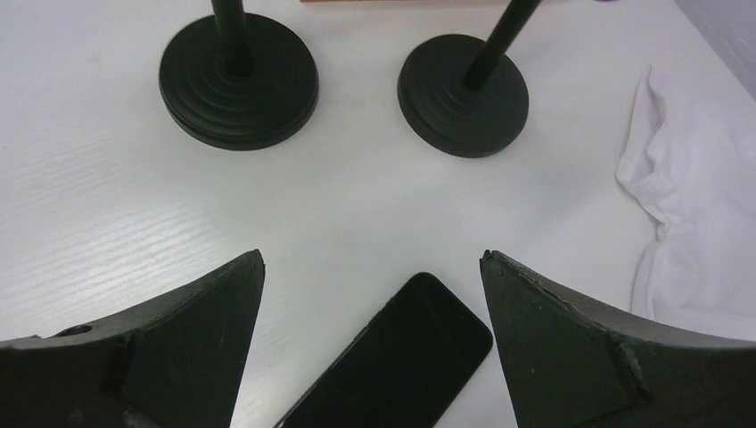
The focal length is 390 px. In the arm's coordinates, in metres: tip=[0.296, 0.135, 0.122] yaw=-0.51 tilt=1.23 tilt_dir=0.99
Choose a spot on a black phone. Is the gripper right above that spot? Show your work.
Black phone: at (392, 382)
Where the gripper would land: (336, 296)
Offset right in the picture ≈ 0.036 m
Offset up in the picture ≈ -0.053 m
Picture right, in the arm's axes = (cos(yaw), sin(yaw)) = (cos(-0.51), sin(-0.51)) = (0.873, -0.488)
Picture up, in the arm's axes = (-sin(yaw), cos(yaw)) = (0.488, 0.873)
Move = offset right · picture right + offset up · picture up = 0.036 · (0.873, -0.488) + (-0.053) · (0.488, 0.873) = (0.006, -0.064) m
Goal = tip + move = (0.296, 0.135) + (0.006, -0.064) = (0.302, 0.071) m
Length of the move = √(0.006² + (-0.064)²) = 0.064 m
Lined up (within 0.02 m)? 0.064 ≥ 0.02, so no
